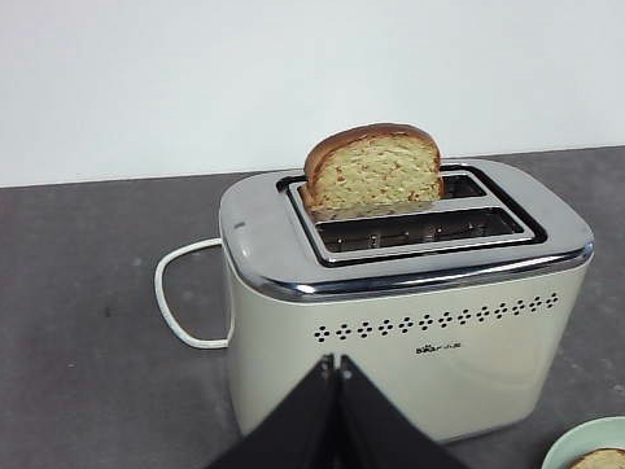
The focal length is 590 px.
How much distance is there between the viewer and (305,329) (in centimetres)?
35.1

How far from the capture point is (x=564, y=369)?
1.777 feet

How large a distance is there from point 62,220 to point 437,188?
0.493m

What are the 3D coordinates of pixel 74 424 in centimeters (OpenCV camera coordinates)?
(-19.0, 15.2, 47.6)

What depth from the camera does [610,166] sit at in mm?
923

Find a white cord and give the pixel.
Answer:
[161,294]

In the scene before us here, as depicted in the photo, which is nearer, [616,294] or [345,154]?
[345,154]

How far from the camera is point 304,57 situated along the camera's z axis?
806 mm

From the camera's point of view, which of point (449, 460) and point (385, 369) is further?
point (385, 369)

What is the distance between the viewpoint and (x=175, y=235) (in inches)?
28.12

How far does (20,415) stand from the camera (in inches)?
18.99

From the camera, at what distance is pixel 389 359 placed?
1.239 ft

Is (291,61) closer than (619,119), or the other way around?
(291,61)

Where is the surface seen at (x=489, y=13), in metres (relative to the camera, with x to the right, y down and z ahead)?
(0.248, -0.310, 0.832)

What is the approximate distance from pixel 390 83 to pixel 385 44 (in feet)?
0.184

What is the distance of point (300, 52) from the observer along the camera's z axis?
31.54 inches

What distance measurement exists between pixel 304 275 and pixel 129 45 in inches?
20.66

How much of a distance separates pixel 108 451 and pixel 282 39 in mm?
550
